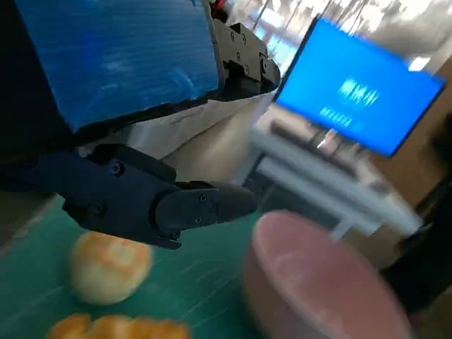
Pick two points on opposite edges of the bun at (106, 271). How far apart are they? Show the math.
Physical span: about 7.0 cm
Edges: (68, 262), (144, 280)
Span in pixels = sqrt((144 - 68)^2 + (280 - 262)^2) = 78 px
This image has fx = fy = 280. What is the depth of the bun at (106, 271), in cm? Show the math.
Distance = focal length * physical span / span in pixels = 280 * 7.0 / 78 = 25.1 cm
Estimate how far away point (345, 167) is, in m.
1.154
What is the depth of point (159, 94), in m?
0.064
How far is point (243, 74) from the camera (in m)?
0.108
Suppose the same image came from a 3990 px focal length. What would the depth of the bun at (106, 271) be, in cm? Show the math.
Distance = focal length * physical span / span in pixels = 3990 * 7.0 / 78 = 358.1 cm
